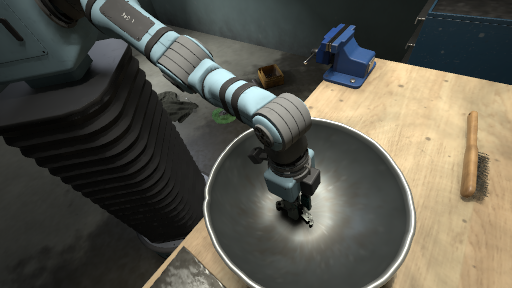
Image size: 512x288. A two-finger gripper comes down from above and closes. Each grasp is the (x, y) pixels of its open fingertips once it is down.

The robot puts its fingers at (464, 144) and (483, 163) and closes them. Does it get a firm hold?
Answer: No

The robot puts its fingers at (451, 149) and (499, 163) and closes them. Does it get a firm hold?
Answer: Yes

